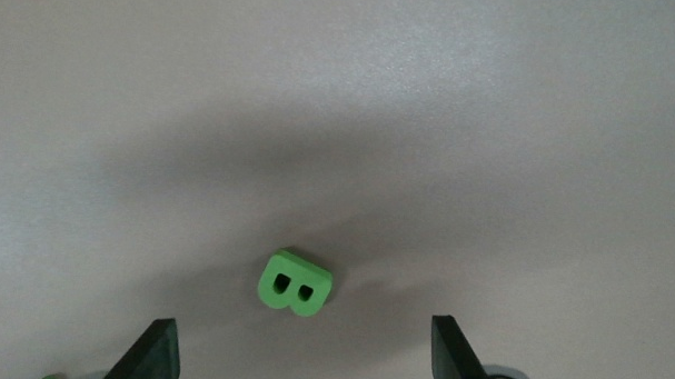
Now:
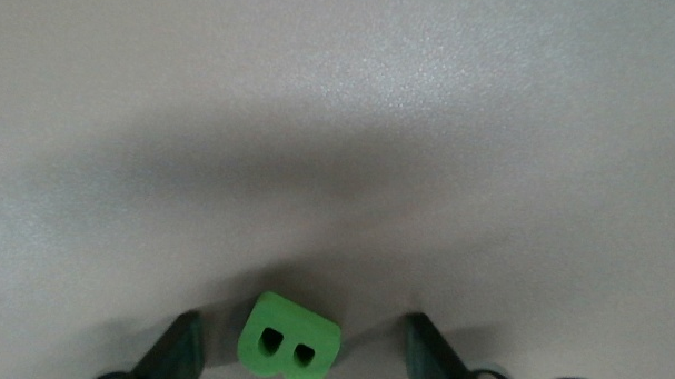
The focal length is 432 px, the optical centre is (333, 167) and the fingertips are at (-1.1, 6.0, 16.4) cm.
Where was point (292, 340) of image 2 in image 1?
[297, 282]
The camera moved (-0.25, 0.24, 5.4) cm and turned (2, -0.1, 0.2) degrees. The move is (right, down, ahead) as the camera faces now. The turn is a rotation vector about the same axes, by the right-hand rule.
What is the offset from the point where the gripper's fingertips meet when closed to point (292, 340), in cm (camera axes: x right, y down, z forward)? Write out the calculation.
Match in image 1: (297, 282)
Lens distortion: small
Without the rotation = (297, 282) rotated by (-2, 0.1, -0.2) degrees = (298, 298)
Parallax in y = 298 - 340 = -42 px
Pixels from centre = 298 - 167 = 131 px
Depth = (focal length · move down - pixels from centre · move ahead) / parallax = (432 · 0.24 - 131 · 5.4) / (-42) = (103.68 - 707.4) / (-42) = -603.72 / (-42) = 14.4 cm
Right of the camera = (x - centre x) · depth / focal length = (292 - 333) · 14.4 / 432 = -1.4 cm
Down from the camera = (y - centre y) · depth / focal length = (340 - 167) · 14.4 / 432 = 5.8 cm
From the fingertips = (right, down, depth) - fingertips = (-1.4, 5.8, 14.4) - (-1.1, 6.0, 16.4) = (-0.3, -0.2, -2.0) cm
If I closed now, would that point be between the fingertips? yes
